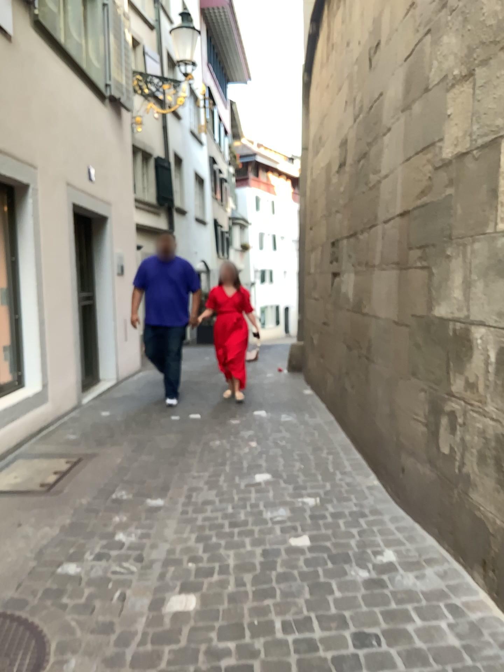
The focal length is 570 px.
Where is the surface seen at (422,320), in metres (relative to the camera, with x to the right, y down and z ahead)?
(0.85, -0.04, 2.79)

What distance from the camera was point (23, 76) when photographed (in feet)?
14.9

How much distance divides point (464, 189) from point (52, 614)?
2.35 metres

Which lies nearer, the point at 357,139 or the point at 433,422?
the point at 433,422

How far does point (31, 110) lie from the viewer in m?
4.71

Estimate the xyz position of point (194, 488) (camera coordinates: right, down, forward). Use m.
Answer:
(-0.34, 0.97, 3.45)

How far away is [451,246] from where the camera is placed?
2439 millimetres

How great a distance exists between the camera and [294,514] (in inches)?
117

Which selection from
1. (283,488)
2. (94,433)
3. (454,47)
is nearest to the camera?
(454,47)

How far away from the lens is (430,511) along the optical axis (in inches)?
105

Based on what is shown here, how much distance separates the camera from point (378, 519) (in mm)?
2854

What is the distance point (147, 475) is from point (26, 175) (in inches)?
102

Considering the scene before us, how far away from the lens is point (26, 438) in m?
4.48

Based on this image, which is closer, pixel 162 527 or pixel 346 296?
pixel 162 527

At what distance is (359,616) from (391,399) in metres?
1.44

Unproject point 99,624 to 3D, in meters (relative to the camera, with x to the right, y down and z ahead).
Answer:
(-0.56, 1.11, 2.11)

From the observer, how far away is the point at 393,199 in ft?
10.7

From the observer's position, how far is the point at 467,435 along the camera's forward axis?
2.31 meters

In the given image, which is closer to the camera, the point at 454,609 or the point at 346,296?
the point at 454,609

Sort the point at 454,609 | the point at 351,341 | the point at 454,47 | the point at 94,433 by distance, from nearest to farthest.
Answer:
the point at 454,609 → the point at 454,47 → the point at 351,341 → the point at 94,433

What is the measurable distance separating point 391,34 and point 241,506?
2.96m

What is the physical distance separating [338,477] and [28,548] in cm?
181

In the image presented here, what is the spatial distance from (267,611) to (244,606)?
0.33ft
